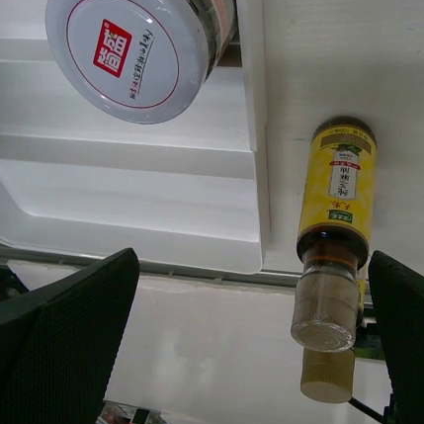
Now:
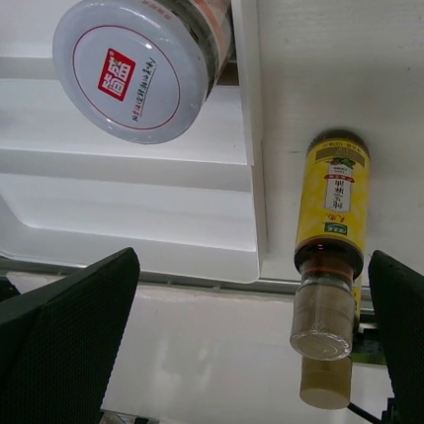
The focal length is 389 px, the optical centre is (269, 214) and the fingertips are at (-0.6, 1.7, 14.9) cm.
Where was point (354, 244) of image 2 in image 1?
[359, 232]
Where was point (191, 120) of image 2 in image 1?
[190, 97]
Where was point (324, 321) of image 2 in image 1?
[327, 311]
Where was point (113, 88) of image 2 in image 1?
[109, 63]
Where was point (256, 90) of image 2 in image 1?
[260, 72]
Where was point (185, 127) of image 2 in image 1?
[184, 105]
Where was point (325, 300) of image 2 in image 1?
[328, 288]
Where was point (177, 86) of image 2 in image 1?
[176, 61]
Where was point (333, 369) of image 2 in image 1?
[335, 361]
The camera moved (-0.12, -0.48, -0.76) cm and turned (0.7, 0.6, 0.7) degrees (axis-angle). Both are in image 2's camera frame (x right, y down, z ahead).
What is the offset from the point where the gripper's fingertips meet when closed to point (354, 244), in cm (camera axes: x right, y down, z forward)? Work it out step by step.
Same point in image 1: (359, 232)
Lens distortion: small
With the camera's turn undone = (359, 232) rotated by (-0.7, -0.6, -0.7) degrees = (355, 236)
Disparity in y = 236 - 244 = -8 px, too small to triangulate
Depth ≈ 20.0 cm
Right of the camera = (x - centre x) · depth / focal length = (354 - 269) · 20.0 / 389 = 4.4 cm
Down from the camera = (y - centre y) · depth / focal length = (244 - 214) · 20.0 / 389 = 1.5 cm
From the fingertips = (right, down, depth) - fingertips = (4.4, 1.5, 20.0) - (-0.6, 1.7, 14.9) = (5.0, -0.2, 5.1) cm
Between the fingers? no
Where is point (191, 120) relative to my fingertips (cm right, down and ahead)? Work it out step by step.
Same point in image 1: (190, 97)
Lens distortion: small
With the camera's turn undone = (190, 97) rotated by (-0.7, -0.6, -0.7) degrees = (185, 103)
Disparity in y = 103 - 120 = -17 px
Pixels from centre = 103 - 214 = -111 px
Depth = (focal length · move down - pixels from centre · move ahead) / disparity = (389 · (-0.48) - (-111) · (-0.76)) / (-17) = (-186.72 - 84.36) / (-17) = -271.08 / (-17) = 15.9 cm
Right of the camera = (x - centre x) · depth / focal length = (191 - 269) · 15.9 / 389 = -3.2 cm
Down from the camera = (y - centre y) · depth / focal length = (120 - 214) · 15.9 / 389 = -3.8 cm
From the fingertips = (right, down, depth) - fingertips = (-3.2, -3.8, 15.9) - (-0.6, 1.7, 14.9) = (-2.6, -5.5, 1.0) cm
Between the fingers? no
